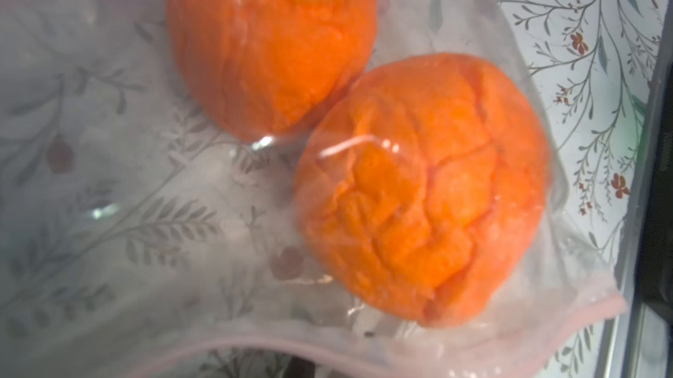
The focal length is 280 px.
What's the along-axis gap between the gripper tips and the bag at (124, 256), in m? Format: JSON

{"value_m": 0.008}

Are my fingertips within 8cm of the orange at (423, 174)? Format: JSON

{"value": true}

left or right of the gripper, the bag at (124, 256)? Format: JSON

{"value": "left"}

